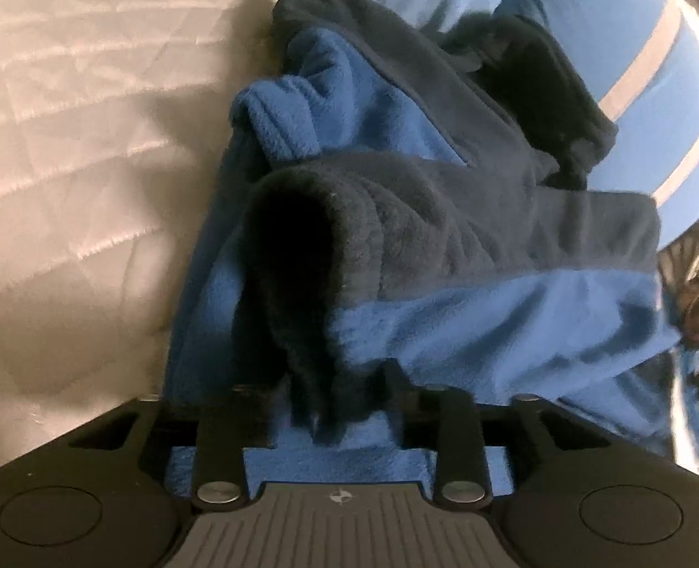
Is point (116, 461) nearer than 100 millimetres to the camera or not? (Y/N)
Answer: Y.
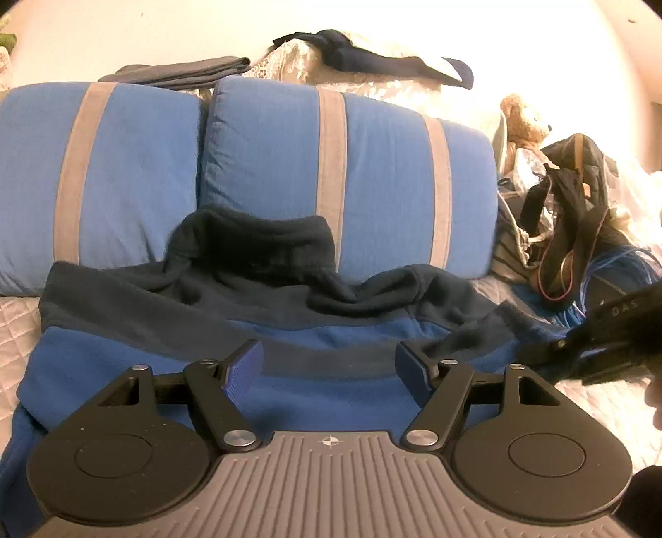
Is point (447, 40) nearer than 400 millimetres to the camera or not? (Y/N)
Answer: N.
